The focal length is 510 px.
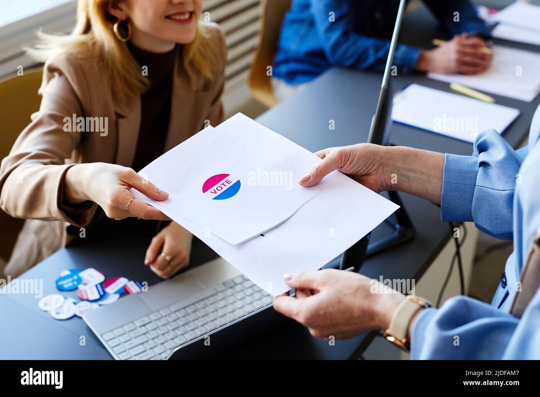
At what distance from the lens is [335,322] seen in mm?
727

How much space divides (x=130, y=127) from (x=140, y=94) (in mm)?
92

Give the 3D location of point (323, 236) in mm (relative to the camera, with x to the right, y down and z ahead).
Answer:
(80, 57, 771)

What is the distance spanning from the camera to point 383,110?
990mm

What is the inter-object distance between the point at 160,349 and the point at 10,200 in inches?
17.8

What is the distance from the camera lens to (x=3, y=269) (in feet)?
4.73

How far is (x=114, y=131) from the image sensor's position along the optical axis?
1.27 meters

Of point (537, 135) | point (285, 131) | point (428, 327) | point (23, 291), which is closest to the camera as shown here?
point (428, 327)

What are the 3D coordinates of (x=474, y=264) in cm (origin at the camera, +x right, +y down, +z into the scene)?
(92, 30, 230)

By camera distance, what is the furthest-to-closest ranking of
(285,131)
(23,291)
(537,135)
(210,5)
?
1. (210,5)
2. (285,131)
3. (23,291)
4. (537,135)

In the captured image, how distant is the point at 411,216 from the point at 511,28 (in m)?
1.34

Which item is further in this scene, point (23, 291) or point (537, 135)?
point (23, 291)

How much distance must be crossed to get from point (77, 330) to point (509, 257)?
769 millimetres

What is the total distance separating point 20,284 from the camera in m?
1.00

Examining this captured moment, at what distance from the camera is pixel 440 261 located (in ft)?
5.10

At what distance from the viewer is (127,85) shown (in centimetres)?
128

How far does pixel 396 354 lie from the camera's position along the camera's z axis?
1503 millimetres

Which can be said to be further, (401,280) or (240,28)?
(240,28)

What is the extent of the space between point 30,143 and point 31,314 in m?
0.37

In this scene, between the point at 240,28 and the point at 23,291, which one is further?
the point at 240,28

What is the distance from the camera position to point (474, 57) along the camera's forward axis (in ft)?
5.93

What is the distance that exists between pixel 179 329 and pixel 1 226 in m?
0.75

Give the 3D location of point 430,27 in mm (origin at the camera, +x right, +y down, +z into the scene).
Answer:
(689, -736, 2203)
